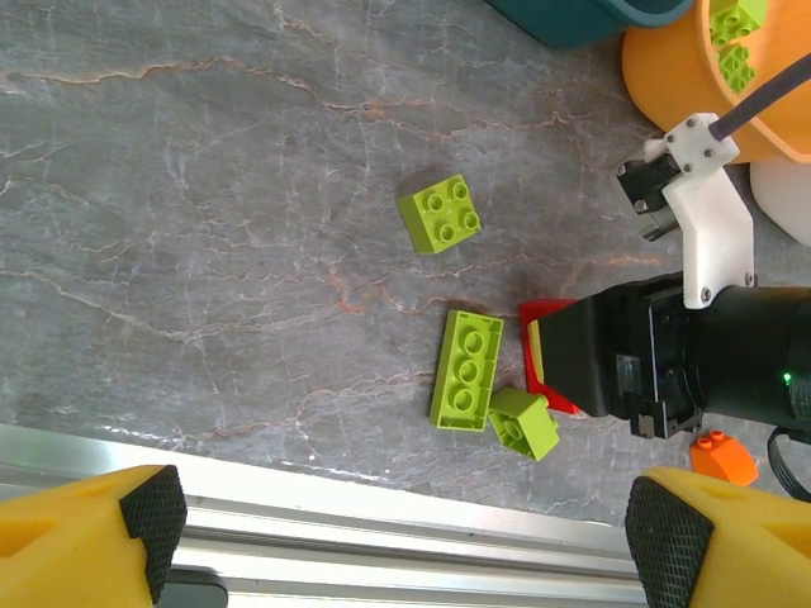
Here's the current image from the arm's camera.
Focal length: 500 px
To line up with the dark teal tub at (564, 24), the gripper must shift right.
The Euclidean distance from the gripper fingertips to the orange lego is thirty-eight centimetres.
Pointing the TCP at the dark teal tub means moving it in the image up.
